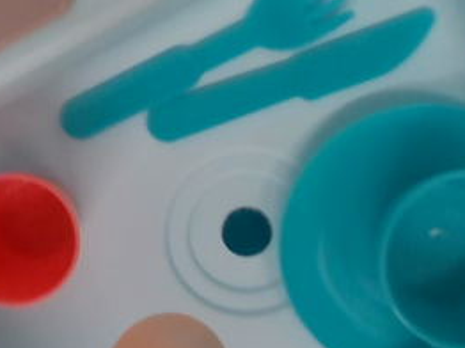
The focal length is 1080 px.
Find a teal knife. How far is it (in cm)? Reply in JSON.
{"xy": [338, 64], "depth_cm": 37.7}
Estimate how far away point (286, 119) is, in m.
0.381
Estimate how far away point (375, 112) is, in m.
0.373
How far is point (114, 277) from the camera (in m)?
0.385
